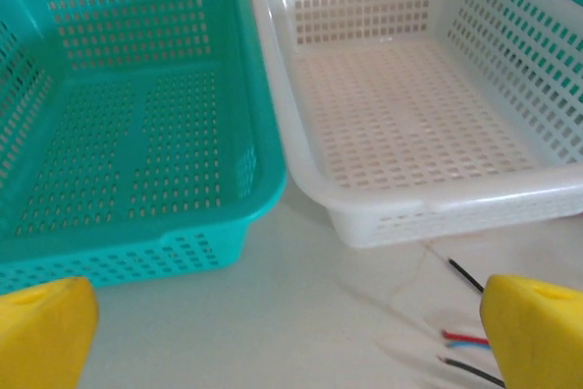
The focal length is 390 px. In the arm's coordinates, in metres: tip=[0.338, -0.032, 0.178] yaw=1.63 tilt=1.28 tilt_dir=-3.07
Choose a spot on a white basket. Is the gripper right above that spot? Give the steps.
White basket: pixel (432, 72)
Spot straight below the gripper: below the image
Error right in the image: about 0.160 m
Error up in the image: about 0.336 m
Image right, in the arm's axes = (cos(yaw), sin(yaw)) = (cos(1.63), sin(1.63)) = (-0.059, 0.998)
Image up, in the arm's axes = (-sin(yaw), cos(yaw)) = (-0.998, -0.059)
Move = error right * image right + error up * image up = 0.160 * (-0.059, 0.998) + 0.336 * (-0.998, -0.059) = (-0.345, 0.140) m
New position = tip + move = (0.338, -0.032) + (-0.345, 0.140) = (-0.007, 0.108) m
Distance to move = sqrt((-0.345)^2 + 0.140^2) = 0.372 m
Lined up (within 0.02 m)? 0.372 >= 0.02, so no
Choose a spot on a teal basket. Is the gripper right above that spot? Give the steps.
Teal basket: pixel (125, 153)
Spot straight below the gripper: below the image
Error right in the image: about -0.159 m
Error up in the image: about 0.225 m
Image right, in the arm's axes = (cos(yaw), sin(yaw)) = (cos(1.63), sin(1.63)) = (-0.059, 0.998)
Image up, in the arm's axes = (-sin(yaw), cos(yaw)) = (-0.998, -0.059)
Move = error right * image right + error up * image up = -0.159 * (-0.059, 0.998) + 0.225 * (-0.998, -0.059) = (-0.215, -0.172) m
New position = tip + move = (0.338, -0.032) + (-0.215, -0.172) = (0.123, -0.204) m
Distance to move = sqrt((-0.215)^2 + (-0.172)^2) = 0.275 m
Lined up (within 0.02 m)? 0.275 >= 0.02, so no
